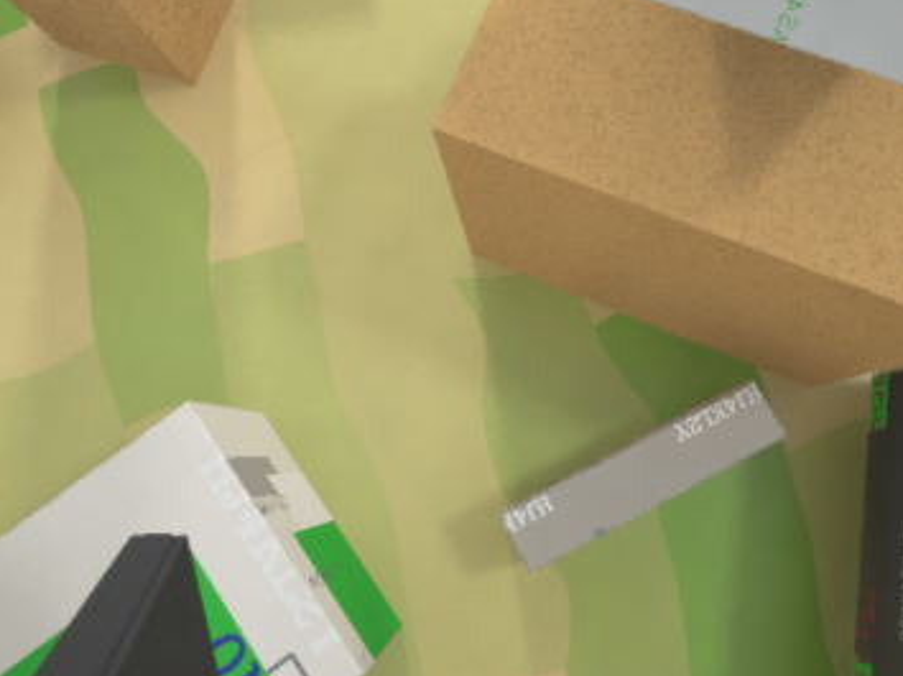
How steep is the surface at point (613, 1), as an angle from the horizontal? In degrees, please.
0
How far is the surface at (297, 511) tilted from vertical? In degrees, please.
0
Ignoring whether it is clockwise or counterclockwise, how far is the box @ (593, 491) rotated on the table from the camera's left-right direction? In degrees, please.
27
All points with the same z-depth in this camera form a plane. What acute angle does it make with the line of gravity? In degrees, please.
80
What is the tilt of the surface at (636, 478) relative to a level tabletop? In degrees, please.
0
